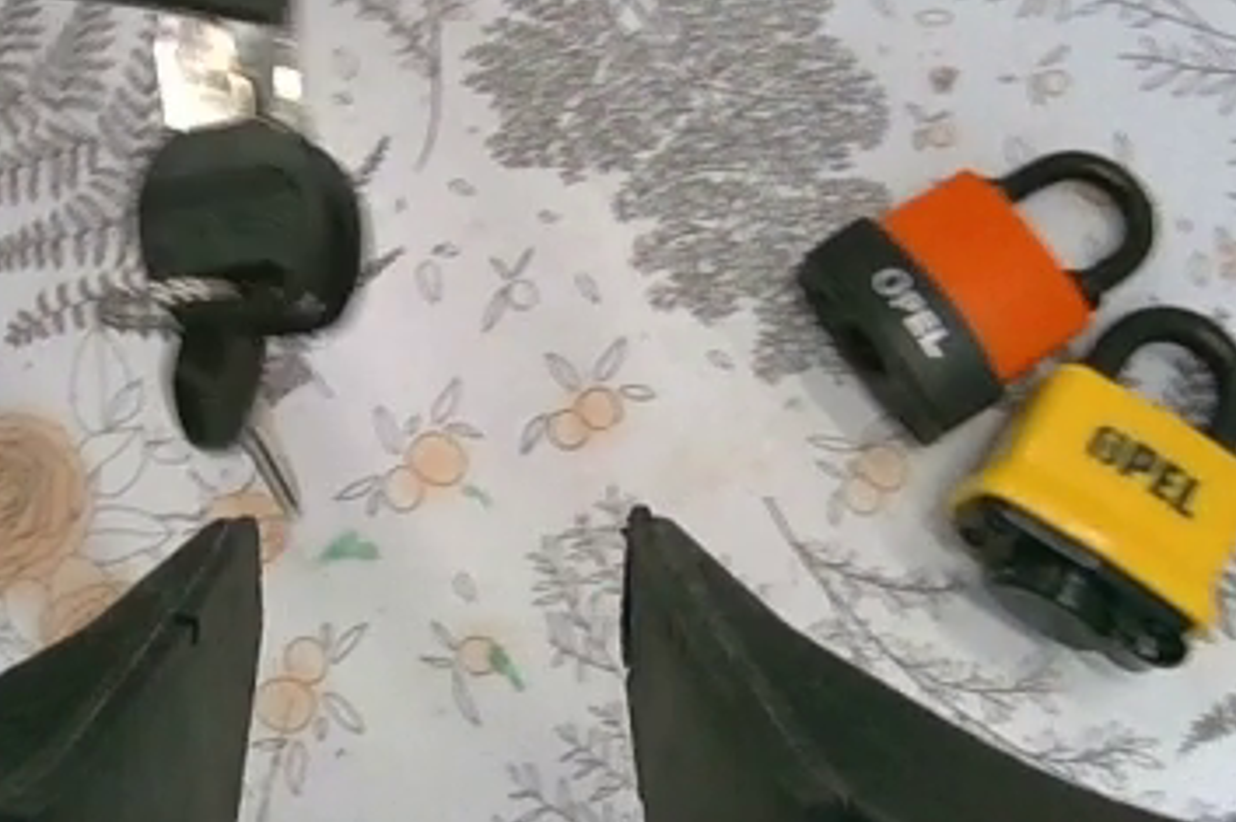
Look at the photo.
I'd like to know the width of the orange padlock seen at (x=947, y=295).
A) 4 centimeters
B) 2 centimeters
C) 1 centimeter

A

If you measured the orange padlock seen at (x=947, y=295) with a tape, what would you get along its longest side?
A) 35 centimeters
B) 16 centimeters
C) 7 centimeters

C

